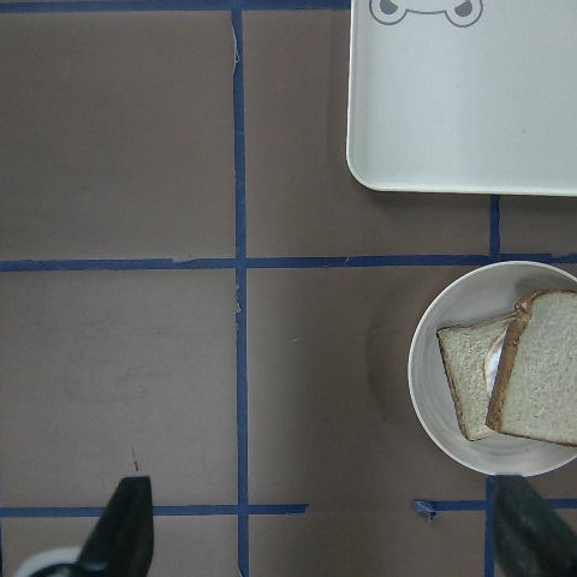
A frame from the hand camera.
Question: Determine whether the plate at (x=488, y=293) is positioned to the right of the gripper in the frame. (yes/no)
Answer: Yes.

Question: Determine whether the bread at (x=554, y=357) is positioned to the right of the gripper in the frame. (yes/no)
Answer: Yes.

Question: quick one: wrist camera frame, up or down for the fingers to point at the plate at (x=488, y=293)
Answer: Up.

